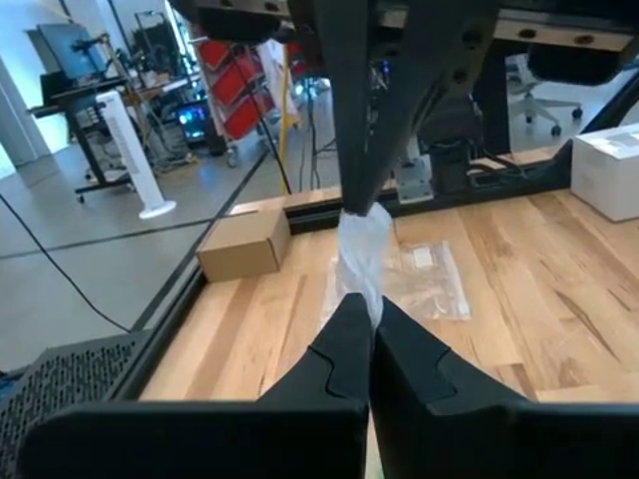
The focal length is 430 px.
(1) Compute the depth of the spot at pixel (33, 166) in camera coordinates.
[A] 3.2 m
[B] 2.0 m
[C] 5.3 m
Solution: C
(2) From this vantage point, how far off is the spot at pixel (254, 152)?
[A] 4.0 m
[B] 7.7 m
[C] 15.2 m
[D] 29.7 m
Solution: A
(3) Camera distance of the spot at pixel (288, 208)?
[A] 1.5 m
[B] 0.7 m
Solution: B
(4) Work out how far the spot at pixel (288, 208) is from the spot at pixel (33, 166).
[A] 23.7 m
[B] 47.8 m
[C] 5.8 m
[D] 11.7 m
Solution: C
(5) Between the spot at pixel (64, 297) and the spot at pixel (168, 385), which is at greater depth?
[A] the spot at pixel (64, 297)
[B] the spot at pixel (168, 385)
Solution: A
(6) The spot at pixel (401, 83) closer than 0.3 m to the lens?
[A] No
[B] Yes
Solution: B
